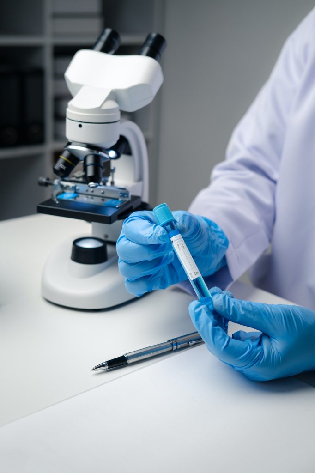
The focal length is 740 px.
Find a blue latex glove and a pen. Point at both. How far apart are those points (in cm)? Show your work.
Blue latex glove: at (160, 254), depth: about 80.6 cm
Pen: at (151, 351), depth: about 77.8 cm
Difference across the image: about 10.2 cm
Depth difference = 80.6 - 77.8 = 2.8 cm
Straight-line distance = sqrt(difference across the image^2 + depth difference^2) = sqrt(10.2^2 + 2.8^2) = 10.6 cm
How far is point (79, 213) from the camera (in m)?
0.840
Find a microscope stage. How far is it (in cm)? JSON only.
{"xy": [88, 210], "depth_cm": 84.6}
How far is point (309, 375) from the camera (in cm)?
77.4
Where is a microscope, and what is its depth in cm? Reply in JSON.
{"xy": [96, 172], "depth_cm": 83.4}
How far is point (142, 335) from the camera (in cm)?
81.8
